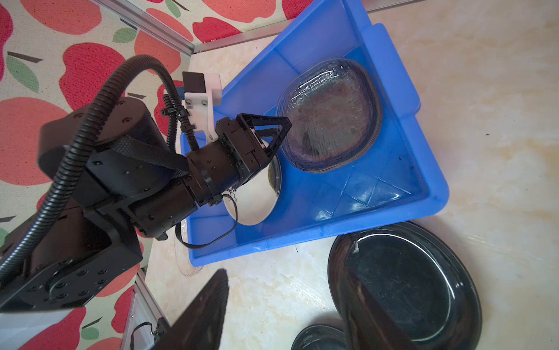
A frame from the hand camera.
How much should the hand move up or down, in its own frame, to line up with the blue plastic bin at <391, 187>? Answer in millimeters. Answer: 45 mm down
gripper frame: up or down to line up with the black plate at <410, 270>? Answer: down
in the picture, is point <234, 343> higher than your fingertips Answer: nope
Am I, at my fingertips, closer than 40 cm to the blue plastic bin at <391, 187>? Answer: yep
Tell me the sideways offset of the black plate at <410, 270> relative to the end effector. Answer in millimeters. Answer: 150 mm to the right
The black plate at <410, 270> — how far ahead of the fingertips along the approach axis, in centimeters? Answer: 8.8 cm
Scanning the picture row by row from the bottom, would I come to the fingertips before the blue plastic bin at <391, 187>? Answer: yep
